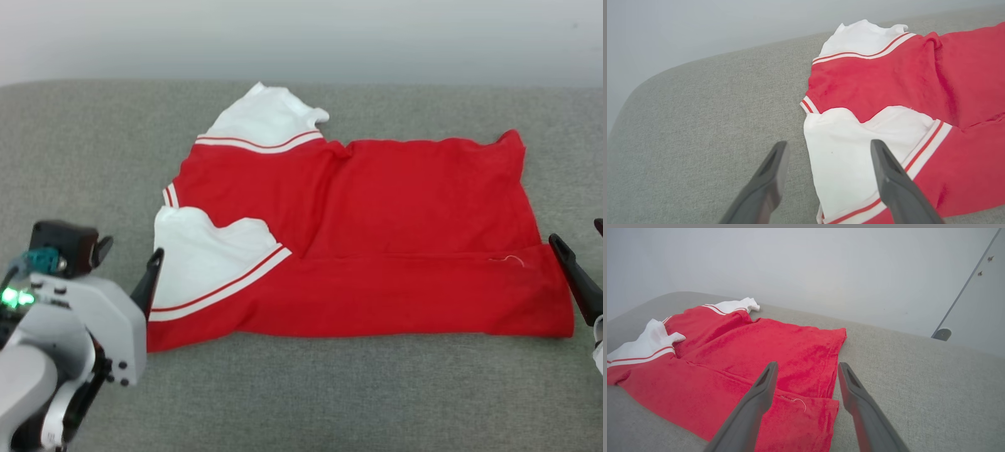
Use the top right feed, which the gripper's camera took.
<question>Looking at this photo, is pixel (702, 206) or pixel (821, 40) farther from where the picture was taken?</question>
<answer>pixel (821, 40)</answer>
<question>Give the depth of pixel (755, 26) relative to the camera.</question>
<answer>0.539 metres</answer>
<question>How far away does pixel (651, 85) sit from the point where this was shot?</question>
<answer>0.401 metres</answer>
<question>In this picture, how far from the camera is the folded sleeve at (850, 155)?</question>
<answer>0.207 metres</answer>
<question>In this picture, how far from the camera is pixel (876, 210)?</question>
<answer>0.180 metres</answer>
